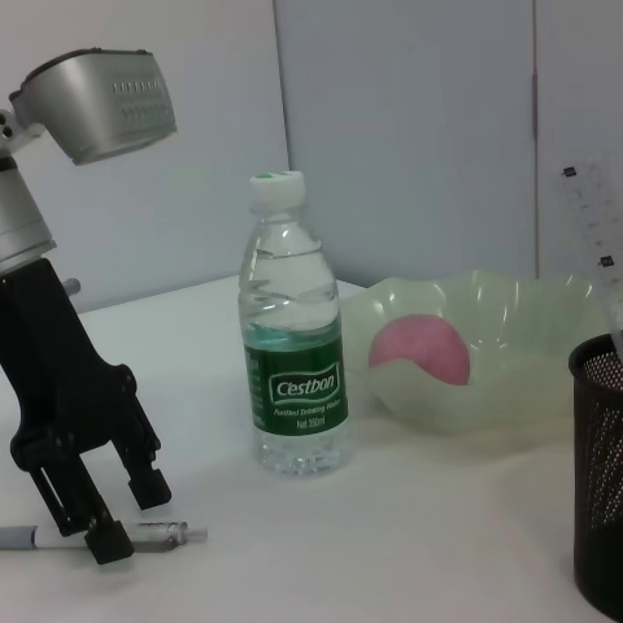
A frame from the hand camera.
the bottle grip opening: 6 cm.
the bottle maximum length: 18 cm.
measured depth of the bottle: 44 cm.
